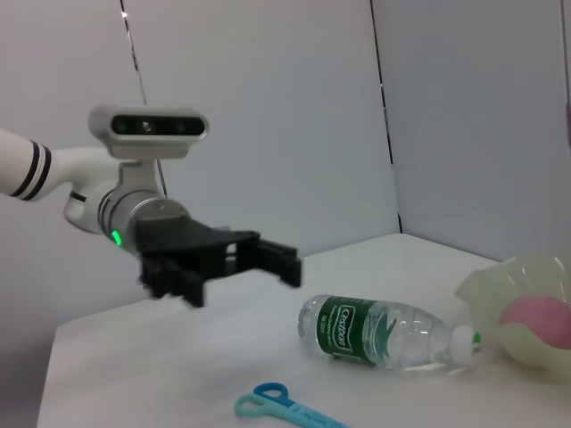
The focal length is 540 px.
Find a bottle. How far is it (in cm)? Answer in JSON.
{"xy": [391, 334], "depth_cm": 50.4}
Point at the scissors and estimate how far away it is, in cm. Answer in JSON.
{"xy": [278, 406], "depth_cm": 47.7}
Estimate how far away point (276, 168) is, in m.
0.928
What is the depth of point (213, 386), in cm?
55.0
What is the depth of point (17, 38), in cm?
77.8
